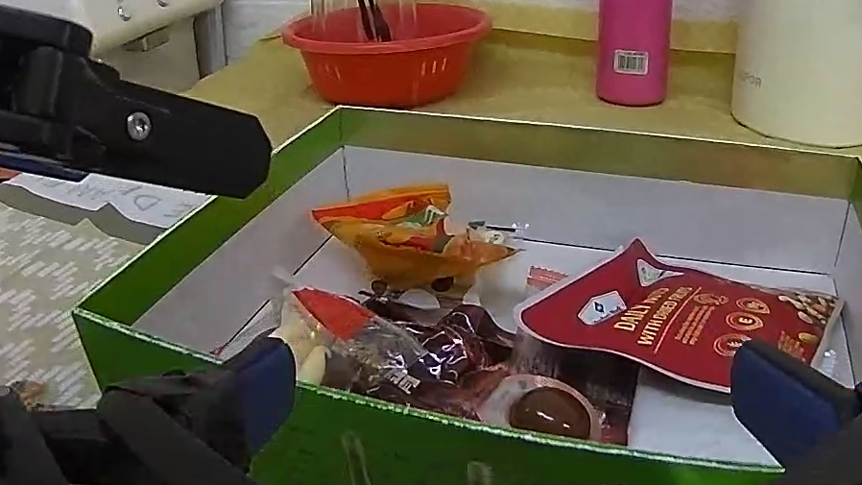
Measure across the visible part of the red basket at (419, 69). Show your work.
Real size ≈ 14.3 cm
Edge pixels: (306, 67), (473, 48)
Size in pixels = sqrt((473 - 306)^2 + (67 - 48)^2) = 168 px
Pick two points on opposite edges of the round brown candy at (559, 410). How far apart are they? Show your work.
Real size ≈ 2.7 cm
Edge pixels: (513, 403), (591, 416)
Size in pixels = sqrt((591 - 513)^2 + (416 - 403)^2) = 79 px
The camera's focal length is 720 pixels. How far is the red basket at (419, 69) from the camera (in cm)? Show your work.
Distance from the camera = focal length * real size / size in pixels = 720 * 14.3 / 168 = 61.3 cm
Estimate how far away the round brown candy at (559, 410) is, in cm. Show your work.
Distance from the camera = focal length * real size / size in pixels = 720 * 2.7 / 79 = 24.6 cm
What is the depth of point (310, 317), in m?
0.236
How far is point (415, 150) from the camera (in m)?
0.380
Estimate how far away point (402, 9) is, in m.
0.602
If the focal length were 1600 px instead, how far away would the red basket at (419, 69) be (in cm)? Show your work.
Distance from the camera = focal length * real size / size in pixels = 1600 * 14.3 / 168 = 136.2 cm
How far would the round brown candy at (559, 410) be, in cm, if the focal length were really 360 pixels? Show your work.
Distance from the camera = focal length * real size / size in pixels = 360 * 2.7 / 79 = 12.3 cm
